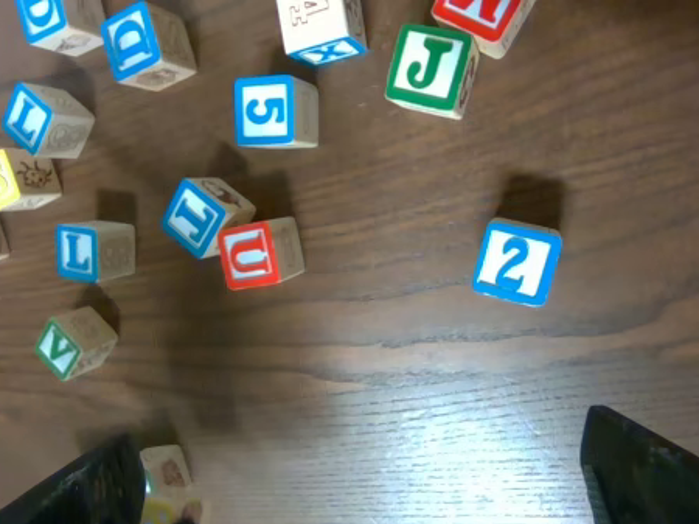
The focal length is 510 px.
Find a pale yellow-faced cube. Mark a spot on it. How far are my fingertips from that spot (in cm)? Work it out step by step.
Where the fingertips would meet: pixel (343, 462), depth ≈ 9.5 cm
Pale yellow-faced cube: pixel (16, 176), depth ≈ 29.0 cm
Forward = object depth - fingertip depth = 29.0 - 9.5 = 19.5 cm
Right of the fingertips ≈ -19.0 cm
Down from the fingertips ≈ -9.3 cm
Straight-line distance = √(forward² + right² + down²) = √(19.5² + (-19.0)² + (-9.3)²) = 28.8 cm
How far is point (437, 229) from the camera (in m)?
0.24
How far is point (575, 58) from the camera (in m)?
0.21
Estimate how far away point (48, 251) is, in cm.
33.1
